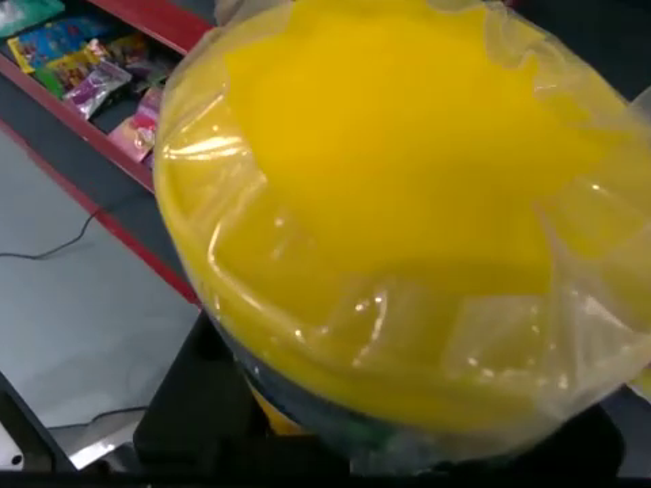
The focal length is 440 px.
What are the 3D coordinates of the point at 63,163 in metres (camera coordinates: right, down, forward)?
(-0.838, -0.257, 1.400)

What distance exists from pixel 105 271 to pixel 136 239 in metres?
0.161

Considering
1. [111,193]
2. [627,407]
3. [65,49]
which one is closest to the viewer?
[627,407]

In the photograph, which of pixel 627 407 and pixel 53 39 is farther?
pixel 53 39

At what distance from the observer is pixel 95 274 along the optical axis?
4.309 ft

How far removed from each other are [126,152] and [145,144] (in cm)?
4.4

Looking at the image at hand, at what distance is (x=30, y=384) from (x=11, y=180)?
0.724 meters

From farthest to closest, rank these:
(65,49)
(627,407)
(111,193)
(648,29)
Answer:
(111,193), (65,49), (627,407), (648,29)

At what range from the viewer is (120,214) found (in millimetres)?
1302

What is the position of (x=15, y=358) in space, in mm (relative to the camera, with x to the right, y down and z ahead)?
(-850, 314, 1198)

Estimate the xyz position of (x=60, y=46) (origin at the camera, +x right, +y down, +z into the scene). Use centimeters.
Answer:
(-64.6, -48.1, 106.8)

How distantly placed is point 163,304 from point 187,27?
0.959 meters

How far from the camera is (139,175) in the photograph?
0.903 m

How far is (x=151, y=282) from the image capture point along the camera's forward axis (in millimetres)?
1293

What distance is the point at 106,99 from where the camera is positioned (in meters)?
0.970

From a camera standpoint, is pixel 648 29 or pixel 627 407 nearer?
pixel 648 29

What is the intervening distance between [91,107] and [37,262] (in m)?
0.643

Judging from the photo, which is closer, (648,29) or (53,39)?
(648,29)

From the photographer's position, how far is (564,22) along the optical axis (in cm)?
45.1

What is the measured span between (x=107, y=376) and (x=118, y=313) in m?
0.174

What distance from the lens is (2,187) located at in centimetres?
147.3

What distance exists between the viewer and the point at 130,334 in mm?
1221

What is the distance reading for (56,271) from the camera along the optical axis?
132.4cm
